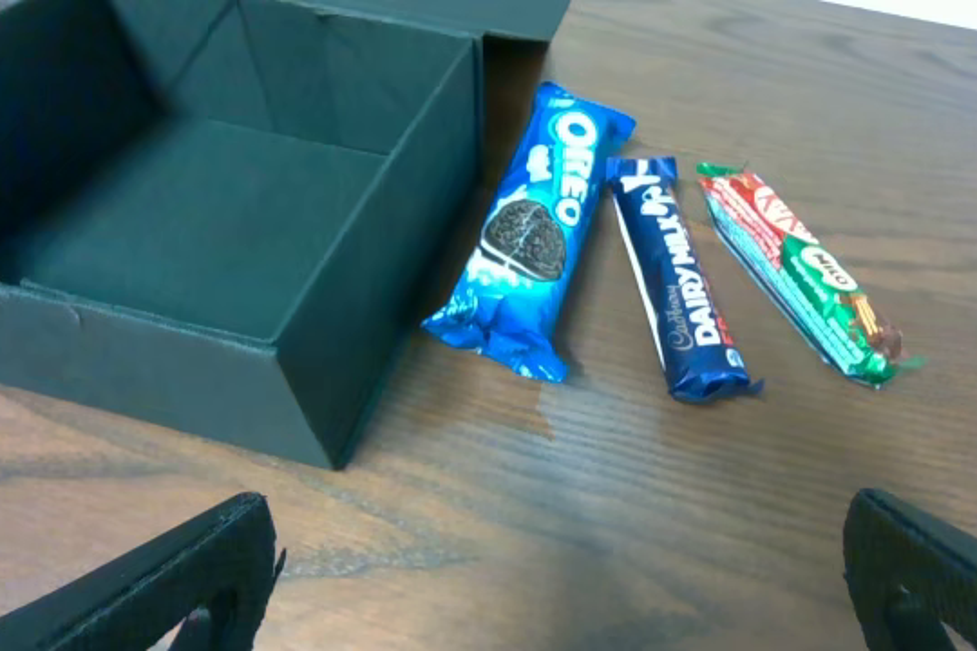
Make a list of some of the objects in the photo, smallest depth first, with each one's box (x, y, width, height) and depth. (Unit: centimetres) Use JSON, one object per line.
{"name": "blue Oreo packet", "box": [422, 81, 213, 301], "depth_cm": 22.0}
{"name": "green red chocolate wrapper", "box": [697, 163, 224, 224], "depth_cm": 25.6}

